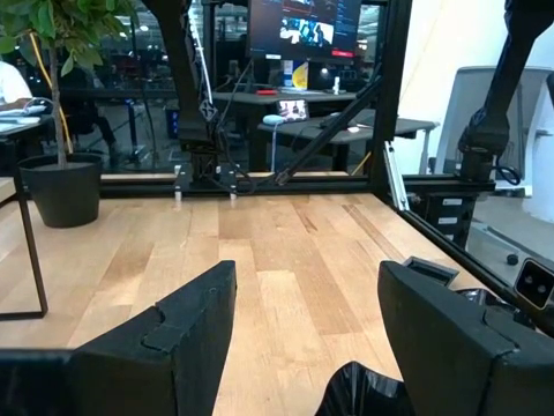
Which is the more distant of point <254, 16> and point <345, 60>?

point <345, 60>

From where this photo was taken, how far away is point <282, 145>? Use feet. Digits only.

4.1

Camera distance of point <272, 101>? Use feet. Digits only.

4.4

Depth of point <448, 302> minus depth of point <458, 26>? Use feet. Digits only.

-8.0

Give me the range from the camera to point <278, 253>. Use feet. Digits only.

1.8

